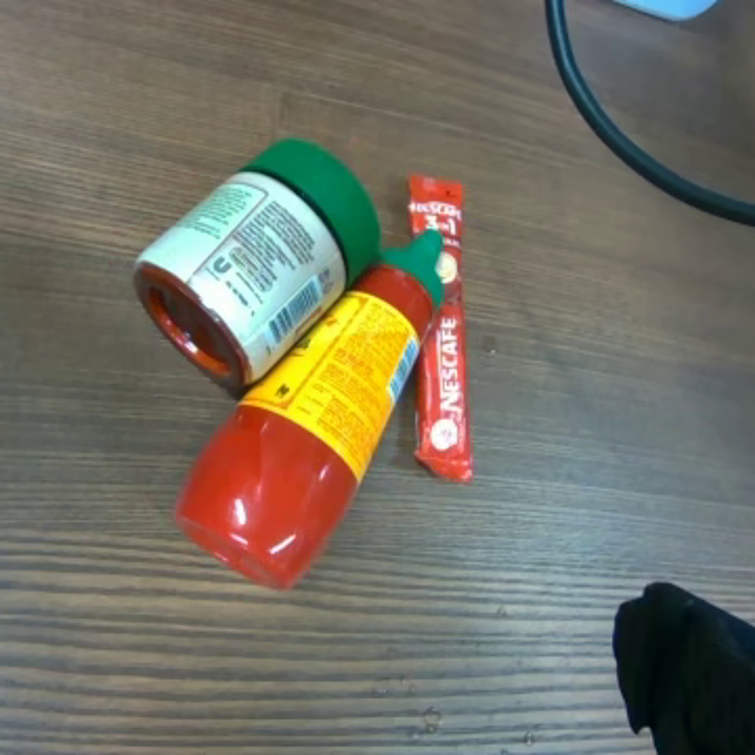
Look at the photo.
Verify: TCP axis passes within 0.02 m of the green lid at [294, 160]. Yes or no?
No.

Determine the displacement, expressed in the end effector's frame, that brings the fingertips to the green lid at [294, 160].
0.006 m left, 0.032 m up, 0.204 m forward.

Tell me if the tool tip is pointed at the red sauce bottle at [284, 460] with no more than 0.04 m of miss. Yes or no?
No.

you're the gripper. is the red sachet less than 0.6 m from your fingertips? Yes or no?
Yes.

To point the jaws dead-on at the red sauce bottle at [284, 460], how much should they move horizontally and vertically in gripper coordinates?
0.009 m left, 0.062 m down.

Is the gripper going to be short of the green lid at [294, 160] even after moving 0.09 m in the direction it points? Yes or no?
Yes.

